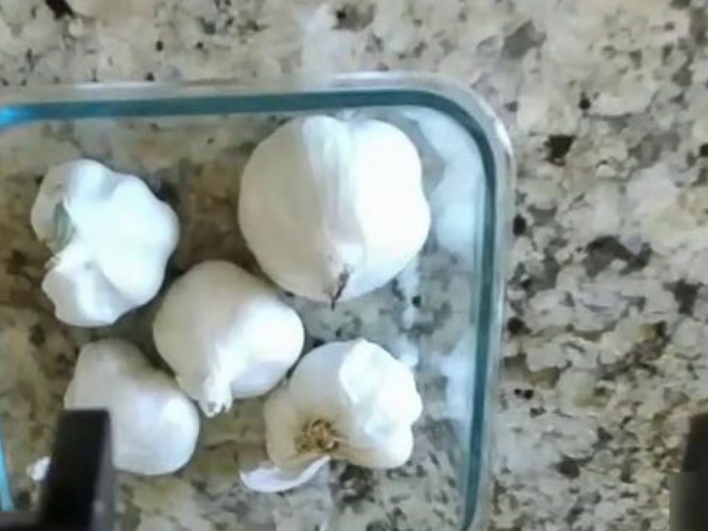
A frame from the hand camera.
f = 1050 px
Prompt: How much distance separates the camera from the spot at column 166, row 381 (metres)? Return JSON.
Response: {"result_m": 0.354}

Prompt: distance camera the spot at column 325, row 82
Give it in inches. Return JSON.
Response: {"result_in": 13.7}

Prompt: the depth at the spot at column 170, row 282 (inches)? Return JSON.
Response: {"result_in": 14.6}

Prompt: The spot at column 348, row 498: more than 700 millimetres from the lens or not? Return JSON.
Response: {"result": false}

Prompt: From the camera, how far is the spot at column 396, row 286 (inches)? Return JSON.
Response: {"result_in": 14.7}

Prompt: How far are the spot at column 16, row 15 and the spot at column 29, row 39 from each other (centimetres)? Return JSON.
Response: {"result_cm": 0.8}

